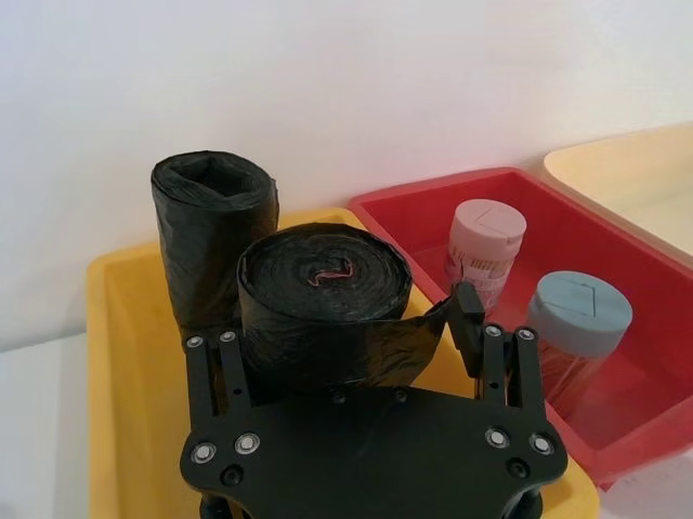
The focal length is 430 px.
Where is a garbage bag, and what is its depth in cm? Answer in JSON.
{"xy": [214, 199], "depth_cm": 15.8}
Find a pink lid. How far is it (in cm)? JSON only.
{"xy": [489, 227], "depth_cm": 30.3}
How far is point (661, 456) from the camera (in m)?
0.18
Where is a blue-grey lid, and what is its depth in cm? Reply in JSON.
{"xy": [580, 314], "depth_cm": 23.3}
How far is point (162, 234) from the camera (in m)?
0.17
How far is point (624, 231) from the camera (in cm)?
32.9
